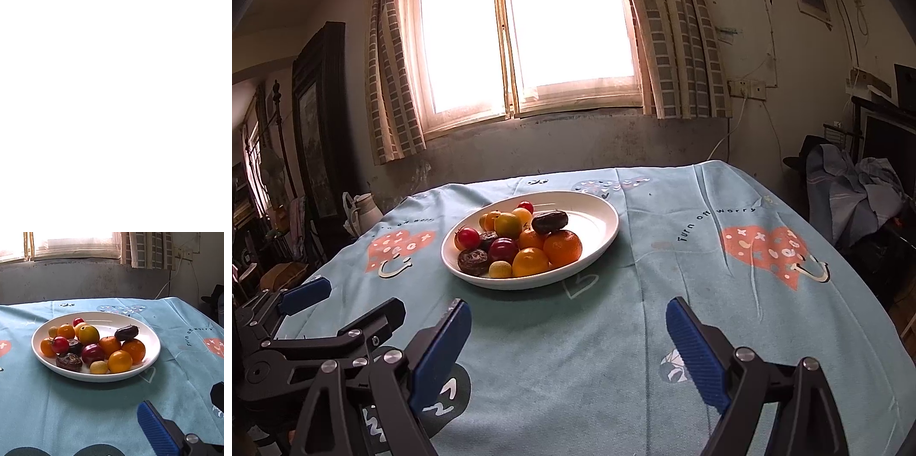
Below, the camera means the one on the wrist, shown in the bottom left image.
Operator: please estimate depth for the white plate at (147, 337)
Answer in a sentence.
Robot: The depth is 38.7cm.
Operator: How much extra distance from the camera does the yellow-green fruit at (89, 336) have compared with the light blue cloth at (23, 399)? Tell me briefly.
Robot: Roughly 8.7cm farther from the camera.
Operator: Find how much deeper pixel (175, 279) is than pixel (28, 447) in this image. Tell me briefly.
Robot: About 98.8cm further away.
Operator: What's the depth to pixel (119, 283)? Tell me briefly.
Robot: 111.3cm.
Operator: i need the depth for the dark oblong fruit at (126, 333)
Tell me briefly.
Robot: About 29.9cm.
